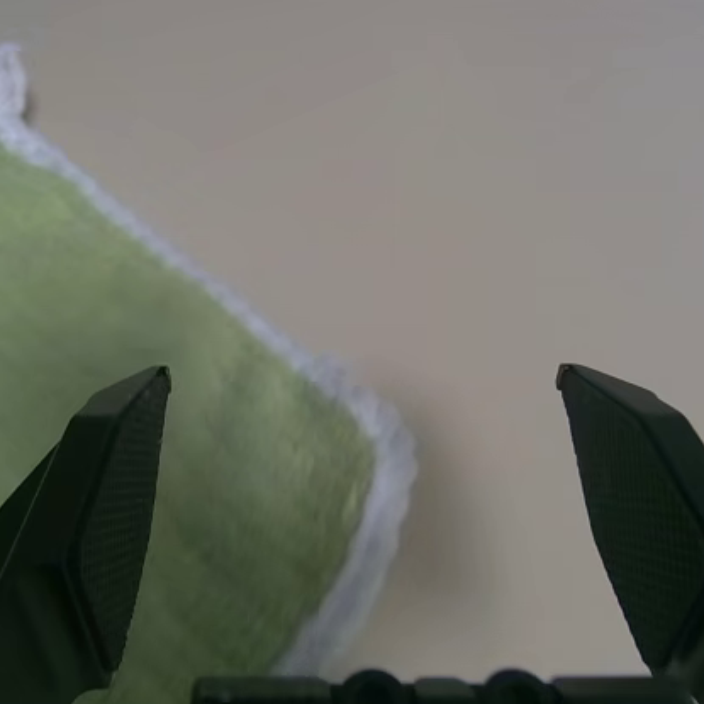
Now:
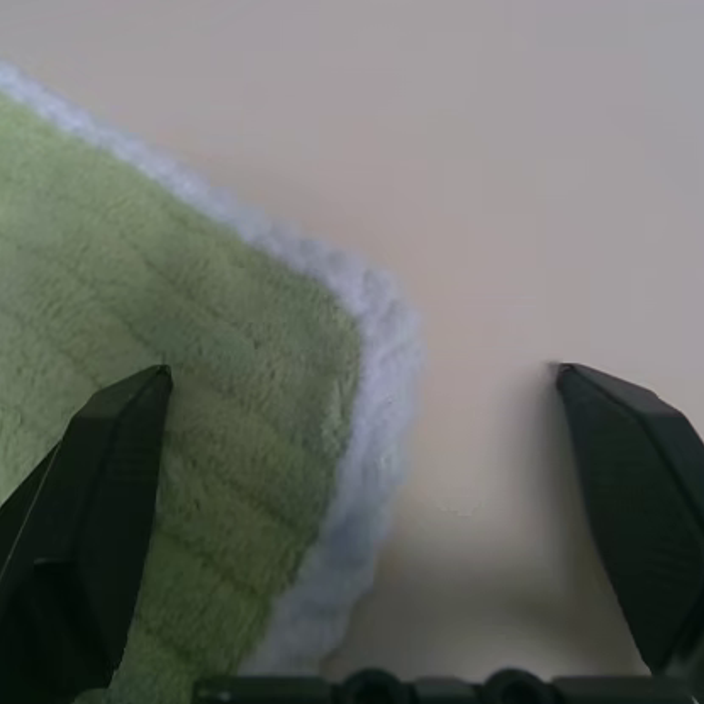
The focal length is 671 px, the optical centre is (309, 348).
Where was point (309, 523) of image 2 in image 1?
[326, 579]
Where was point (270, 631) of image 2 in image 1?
[292, 654]
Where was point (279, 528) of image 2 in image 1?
[304, 580]
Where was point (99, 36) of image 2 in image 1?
[196, 197]
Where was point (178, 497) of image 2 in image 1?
[234, 549]
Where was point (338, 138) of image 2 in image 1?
[368, 303]
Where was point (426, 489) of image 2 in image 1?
[410, 566]
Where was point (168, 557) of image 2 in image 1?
[223, 591]
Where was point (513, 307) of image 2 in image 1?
[481, 444]
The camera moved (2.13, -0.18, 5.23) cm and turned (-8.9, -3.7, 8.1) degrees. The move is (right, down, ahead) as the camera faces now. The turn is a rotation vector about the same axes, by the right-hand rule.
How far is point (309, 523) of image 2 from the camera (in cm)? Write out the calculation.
Same point in image 1: (326, 579)
Lens distortion: small
With the camera's turn undone = (326, 579) rotated by (8.9, 3.7, -8.1) degrees = (392, 461)
Disparity in x = 392 − 309 = 83 px
Pixels from centre = 392 − 309 = 83 px
Depth = (focal length × move right − pixels from centre × move ahead) ÷ disparity = (671 × 2.13 − 83 × 5.23) ÷ 83 = (1429.23 − 434.09) ÷ 83 = 995.14 ÷ 83 = 12.0 cm
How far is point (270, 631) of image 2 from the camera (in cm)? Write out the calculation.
Same point in image 1: (292, 654)
Lens distortion: small
With the camera's turn undone = (292, 654) rotated by (8.9, 3.7, -8.1) degrees = (369, 533)
Disparity in x = 369 − 270 = 99 px
Pixels from centre = 369 − 309 = 60 px
Depth = (focal length × move right − pixels from centre × move ahead) ÷ disparity = (671 × 2.13 − 60 × 5.23) ÷ 99 = (1429.23 − 313.8) ÷ 99 = 1115.43 ÷ 99 = 11.3 cm
